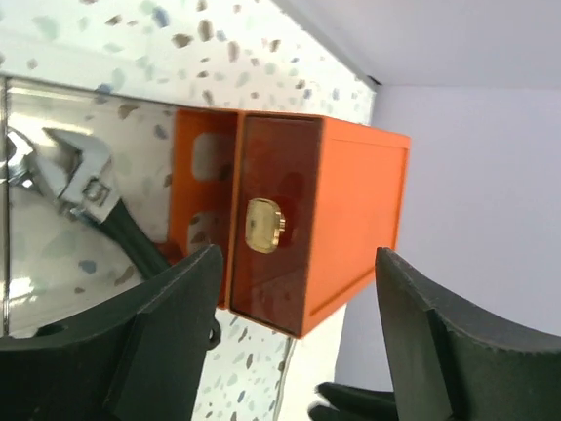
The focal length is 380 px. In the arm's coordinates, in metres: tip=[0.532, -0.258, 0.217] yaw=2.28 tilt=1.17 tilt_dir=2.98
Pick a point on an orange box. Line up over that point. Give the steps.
Orange box: pixel (300, 191)
Going straight down, the gripper lands at: (28, 195)
Error right in the picture: about 0.110 m
Error up in the picture: about -0.004 m
Picture right, in the arm's axes = (cos(yaw), sin(yaw)) = (cos(2.28), sin(2.28)) = (-0.651, 0.759)
Picture up, in the arm's axes = (-sin(yaw), cos(yaw)) = (-0.759, -0.651)
Move = error right * picture right + error up * picture up = 0.110 * (-0.651, 0.759) + (-0.004) * (-0.759, -0.651) = (-0.069, 0.086) m
New position = tip + move = (0.532, -0.258) + (-0.069, 0.086) = (0.463, -0.172) m
Length of the move = sqrt((-0.069)^2 + 0.086^2) = 0.110 m
Lined up before moving (within 0.02 m)? 0.110 >= 0.02, so no
